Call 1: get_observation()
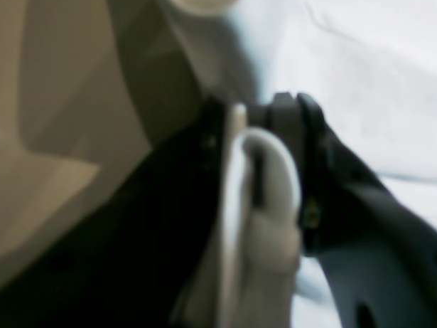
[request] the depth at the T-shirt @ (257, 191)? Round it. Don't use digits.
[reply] Ten centimetres.
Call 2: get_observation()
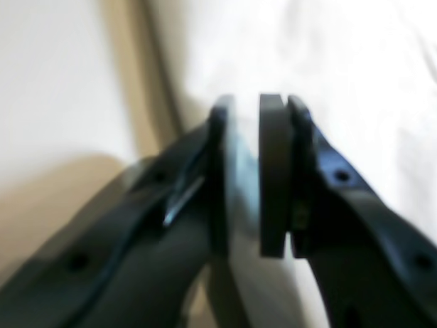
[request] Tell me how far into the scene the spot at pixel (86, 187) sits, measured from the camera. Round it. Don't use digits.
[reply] Twelve centimetres.
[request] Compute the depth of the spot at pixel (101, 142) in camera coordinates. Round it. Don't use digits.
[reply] Twelve centimetres.
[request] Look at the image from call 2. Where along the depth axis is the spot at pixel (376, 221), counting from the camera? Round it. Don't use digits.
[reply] Seven centimetres.
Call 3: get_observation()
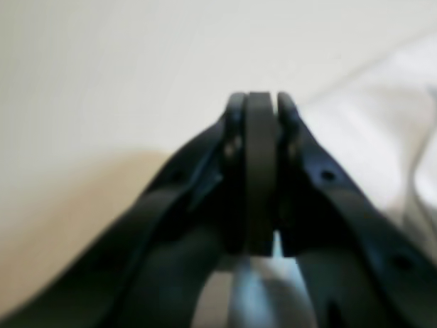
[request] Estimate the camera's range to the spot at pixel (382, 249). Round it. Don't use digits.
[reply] Six centimetres.
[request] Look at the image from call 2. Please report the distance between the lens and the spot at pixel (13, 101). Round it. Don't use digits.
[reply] Eleven centimetres.
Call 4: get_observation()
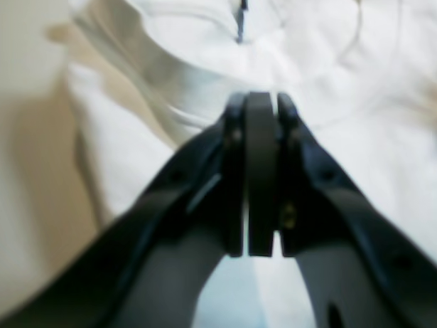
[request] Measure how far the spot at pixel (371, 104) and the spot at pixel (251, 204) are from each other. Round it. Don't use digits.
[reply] Fifteen centimetres.
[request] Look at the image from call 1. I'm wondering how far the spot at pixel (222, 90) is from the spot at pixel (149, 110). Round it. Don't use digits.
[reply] Two centimetres.
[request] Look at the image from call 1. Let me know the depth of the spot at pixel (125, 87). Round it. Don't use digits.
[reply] Eleven centimetres.
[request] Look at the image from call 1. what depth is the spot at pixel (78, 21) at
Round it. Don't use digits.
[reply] Eleven centimetres.
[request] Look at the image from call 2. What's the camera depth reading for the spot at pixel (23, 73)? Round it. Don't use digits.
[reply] Eleven centimetres.
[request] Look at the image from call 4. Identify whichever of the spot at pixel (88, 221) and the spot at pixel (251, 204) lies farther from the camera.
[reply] The spot at pixel (88, 221).
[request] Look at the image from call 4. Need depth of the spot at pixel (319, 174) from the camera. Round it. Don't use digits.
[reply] Nine centimetres.
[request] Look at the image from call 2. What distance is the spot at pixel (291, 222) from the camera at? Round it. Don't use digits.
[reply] Ten centimetres.
